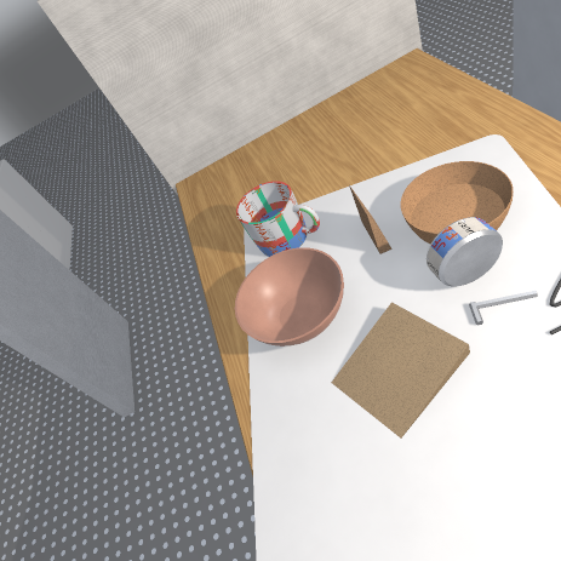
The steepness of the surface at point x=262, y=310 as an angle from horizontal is 46°.
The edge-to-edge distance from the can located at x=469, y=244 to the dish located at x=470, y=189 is 0.5cm.
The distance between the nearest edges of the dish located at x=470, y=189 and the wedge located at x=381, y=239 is 3.7cm.
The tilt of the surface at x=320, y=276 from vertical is 40°.
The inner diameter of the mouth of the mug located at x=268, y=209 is 8.8cm.
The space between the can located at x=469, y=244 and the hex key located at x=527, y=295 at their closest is 2.6cm.
